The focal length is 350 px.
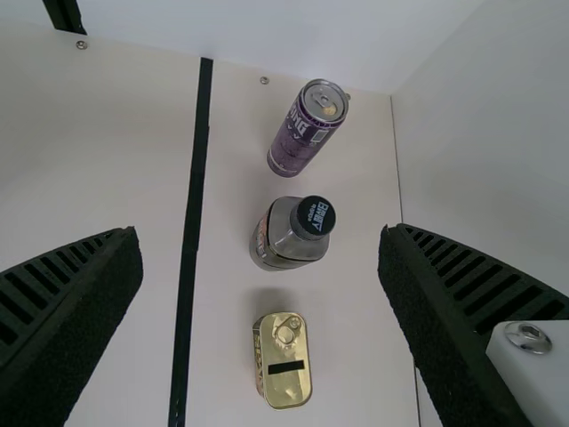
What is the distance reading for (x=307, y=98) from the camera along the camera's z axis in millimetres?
370

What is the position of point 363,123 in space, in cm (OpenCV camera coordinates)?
(12.8, -14.7, 57.3)

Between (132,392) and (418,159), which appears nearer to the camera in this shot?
(132,392)

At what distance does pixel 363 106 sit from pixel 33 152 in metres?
0.477

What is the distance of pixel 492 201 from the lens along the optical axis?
1.281ft

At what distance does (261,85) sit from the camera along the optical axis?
1.764ft

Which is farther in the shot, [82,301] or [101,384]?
[101,384]

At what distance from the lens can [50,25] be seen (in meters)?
0.465

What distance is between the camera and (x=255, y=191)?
0.485 meters

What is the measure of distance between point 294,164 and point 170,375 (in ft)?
0.964

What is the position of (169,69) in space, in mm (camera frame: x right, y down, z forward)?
(-167, -206, 500)

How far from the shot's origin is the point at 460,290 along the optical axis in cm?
7.5

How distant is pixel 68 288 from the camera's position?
0.254 feet

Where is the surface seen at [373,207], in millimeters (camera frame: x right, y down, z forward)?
(135, -8, 533)

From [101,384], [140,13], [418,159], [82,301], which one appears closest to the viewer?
[82,301]

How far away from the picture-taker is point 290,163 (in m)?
0.459

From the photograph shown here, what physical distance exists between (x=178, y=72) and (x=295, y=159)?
0.730ft

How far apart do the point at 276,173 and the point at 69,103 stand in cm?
28.4

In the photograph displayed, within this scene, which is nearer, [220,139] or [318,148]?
[318,148]

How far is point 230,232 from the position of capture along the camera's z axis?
458 mm

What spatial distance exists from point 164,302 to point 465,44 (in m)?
0.497

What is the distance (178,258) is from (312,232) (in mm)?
200

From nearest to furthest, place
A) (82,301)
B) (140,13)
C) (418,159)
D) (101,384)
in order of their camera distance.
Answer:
(82,301)
(101,384)
(140,13)
(418,159)
